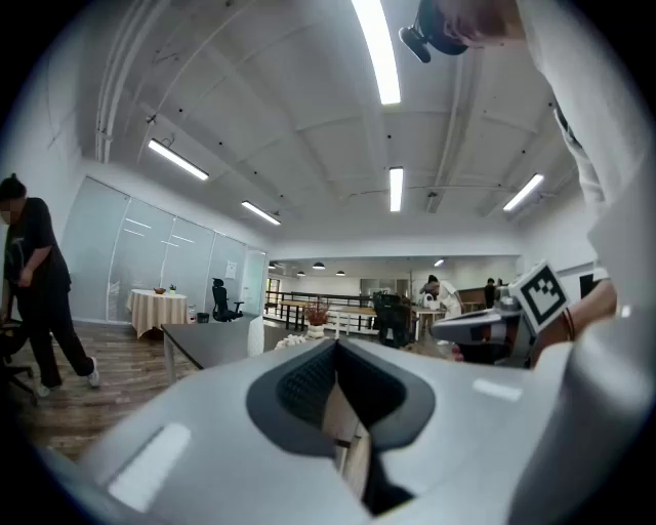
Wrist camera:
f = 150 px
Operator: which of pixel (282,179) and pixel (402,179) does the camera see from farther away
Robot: pixel (282,179)
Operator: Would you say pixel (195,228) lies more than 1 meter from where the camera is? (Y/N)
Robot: Y
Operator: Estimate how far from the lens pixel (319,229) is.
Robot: 4.86 meters
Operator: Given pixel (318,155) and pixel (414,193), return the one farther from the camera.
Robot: pixel (414,193)
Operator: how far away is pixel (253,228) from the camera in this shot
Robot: 4.66 meters
